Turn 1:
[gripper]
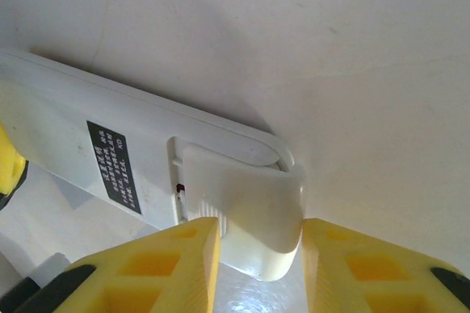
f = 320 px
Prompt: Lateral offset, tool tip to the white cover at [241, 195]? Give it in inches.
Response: 0.2 inches left.

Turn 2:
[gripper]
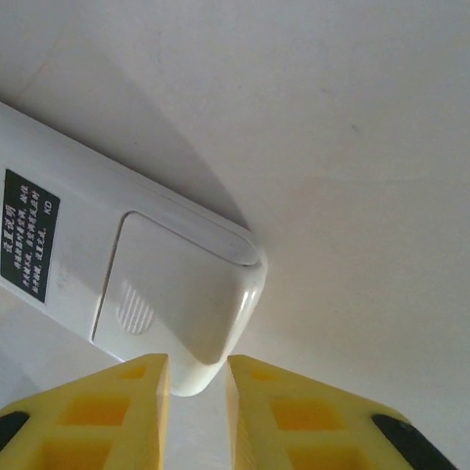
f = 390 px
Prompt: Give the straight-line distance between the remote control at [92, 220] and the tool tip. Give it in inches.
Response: About 1.8 inches.

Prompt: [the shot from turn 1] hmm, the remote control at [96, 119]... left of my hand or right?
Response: Left.

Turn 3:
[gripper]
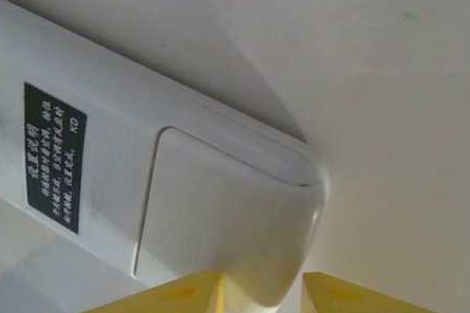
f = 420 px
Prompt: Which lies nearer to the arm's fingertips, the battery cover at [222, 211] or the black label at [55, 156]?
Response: The battery cover.

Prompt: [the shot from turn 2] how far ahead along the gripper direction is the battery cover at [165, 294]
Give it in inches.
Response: About 0.2 inches.

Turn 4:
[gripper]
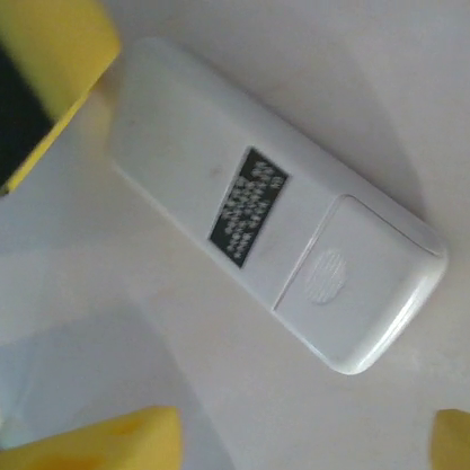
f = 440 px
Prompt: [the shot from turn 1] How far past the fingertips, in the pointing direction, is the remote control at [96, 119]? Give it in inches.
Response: About 0.7 inches.

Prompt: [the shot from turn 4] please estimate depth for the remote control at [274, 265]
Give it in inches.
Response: About 5.5 inches.

